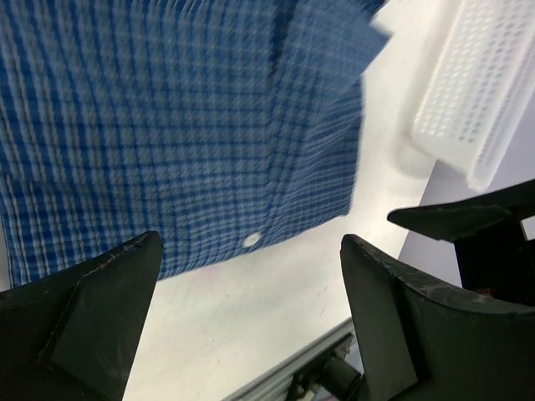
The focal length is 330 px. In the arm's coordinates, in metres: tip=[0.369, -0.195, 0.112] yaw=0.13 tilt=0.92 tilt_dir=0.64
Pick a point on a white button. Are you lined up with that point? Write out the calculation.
White button: at (253, 238)
Going straight down, the gripper lands at: (183, 206)
Offset right in the picture ≈ 0.046 m
Offset up in the picture ≈ -0.040 m
Picture right, in the arm's axes = (cos(yaw), sin(yaw)) = (cos(0.13), sin(0.13)) = (0.992, 0.130)
Picture up, in the arm's axes = (-sin(yaw), cos(yaw)) = (-0.130, 0.992)
Move = offset right × picture right + offset up × picture up = 0.046 × (0.992, 0.130) + (-0.040) × (-0.130, 0.992) = (0.051, -0.034) m
Goal = tip + move = (0.369, -0.195) + (0.051, -0.034) = (0.420, -0.229) m
Length of the move = √(0.051² + (-0.034)²) = 0.061 m
Lined up (within 0.02 m)? 0.061 ≥ 0.02, so no
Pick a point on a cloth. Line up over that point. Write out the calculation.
Cloth: at (197, 121)
Going straight down, the gripper lands at: (183, 206)
Offset right in the picture ≈ 0.015 m
Offset up in the picture ≈ 0.043 m
Picture right, in the arm's axes = (cos(yaw), sin(yaw)) = (cos(0.13), sin(0.13)) = (0.992, 0.130)
Picture up, in the arm's axes = (-sin(yaw), cos(yaw)) = (-0.130, 0.992)
Move = offset right × picture right + offset up × picture up = 0.015 × (0.992, 0.130) + 0.043 × (-0.130, 0.992) = (0.009, 0.045) m
Goal = tip + move = (0.369, -0.195) + (0.009, 0.045) = (0.378, -0.150) m
Length of the move = √(0.009² + 0.045²) = 0.046 m
Lined up before the move (within 0.02 m)? 0.046 ≥ 0.02, so no
